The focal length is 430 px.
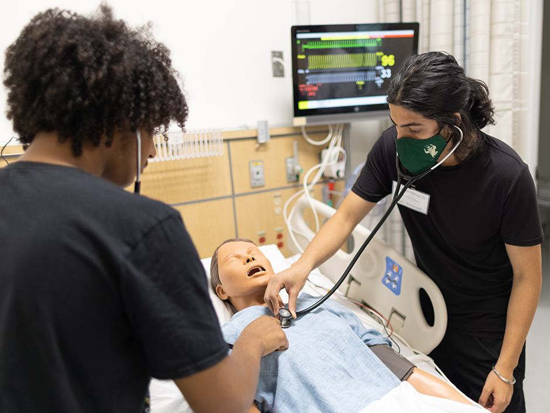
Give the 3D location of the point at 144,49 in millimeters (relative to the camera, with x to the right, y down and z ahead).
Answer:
(-200, -243, 680)

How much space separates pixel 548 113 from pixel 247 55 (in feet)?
11.5

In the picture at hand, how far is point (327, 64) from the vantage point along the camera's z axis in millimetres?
2274

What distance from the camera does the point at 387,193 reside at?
4.90 ft

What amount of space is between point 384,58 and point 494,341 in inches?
63.7

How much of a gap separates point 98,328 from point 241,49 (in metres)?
2.01

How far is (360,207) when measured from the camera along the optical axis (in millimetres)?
1476

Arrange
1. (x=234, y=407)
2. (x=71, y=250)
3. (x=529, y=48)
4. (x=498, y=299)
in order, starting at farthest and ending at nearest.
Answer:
(x=529, y=48)
(x=498, y=299)
(x=234, y=407)
(x=71, y=250)

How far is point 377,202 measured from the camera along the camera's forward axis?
1.49 metres

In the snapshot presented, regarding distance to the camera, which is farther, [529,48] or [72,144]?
[529,48]

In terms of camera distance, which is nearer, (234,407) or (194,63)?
(234,407)

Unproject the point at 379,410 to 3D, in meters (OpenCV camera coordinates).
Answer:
(0.25, 0.48, 1.01)

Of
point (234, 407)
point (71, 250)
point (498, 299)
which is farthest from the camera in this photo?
point (498, 299)

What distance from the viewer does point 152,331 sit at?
0.57 metres

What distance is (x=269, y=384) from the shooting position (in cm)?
116

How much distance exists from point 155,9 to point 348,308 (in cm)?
164

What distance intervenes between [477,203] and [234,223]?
1382mm

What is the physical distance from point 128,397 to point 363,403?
25.4 inches

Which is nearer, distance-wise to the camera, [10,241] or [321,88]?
[10,241]

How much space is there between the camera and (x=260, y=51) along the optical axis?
2.38m

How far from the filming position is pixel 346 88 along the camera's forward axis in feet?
7.70

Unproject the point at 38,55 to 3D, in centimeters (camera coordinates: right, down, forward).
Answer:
(-33, -21, 62)

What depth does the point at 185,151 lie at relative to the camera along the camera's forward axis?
2.08m
